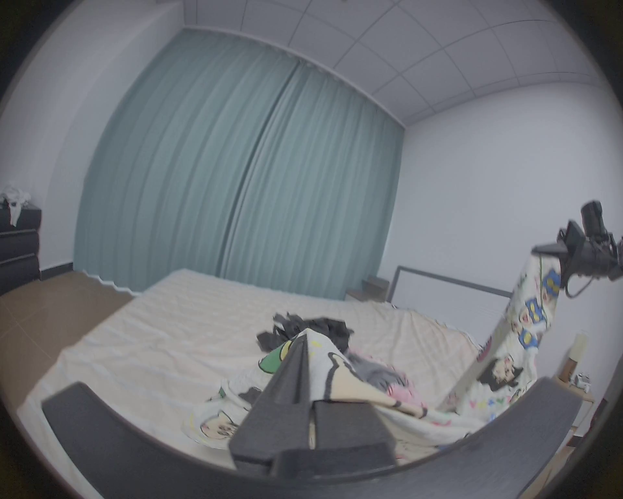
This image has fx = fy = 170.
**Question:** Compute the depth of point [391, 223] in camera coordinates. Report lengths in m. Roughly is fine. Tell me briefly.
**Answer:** Depth: 2.0 m.

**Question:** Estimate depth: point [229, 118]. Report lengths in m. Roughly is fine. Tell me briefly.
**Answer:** 1.2 m from the camera.

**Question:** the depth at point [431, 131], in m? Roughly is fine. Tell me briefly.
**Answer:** About 1.6 m from the camera.

